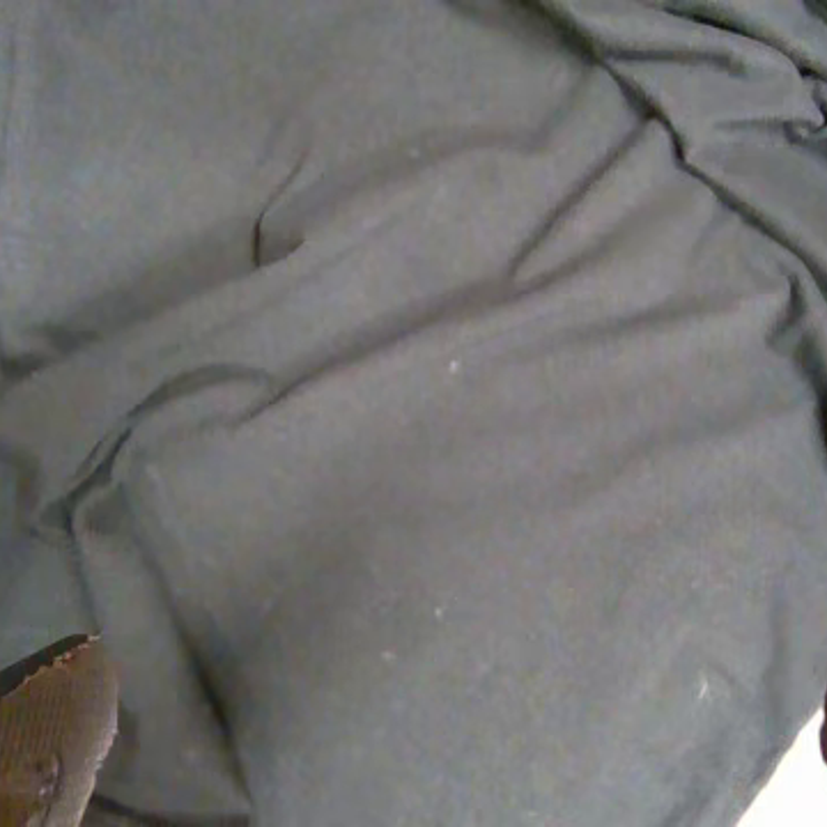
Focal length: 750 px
Query: Determine whether the gripper is lined up with the black fabric at column 433, row 357 to a tolerance of 0.01 metres.
Result: No.
Query: Give the along-axis distance from the fingertip plane to the black fabric at column 433, row 357.
Result: 0.181 metres.
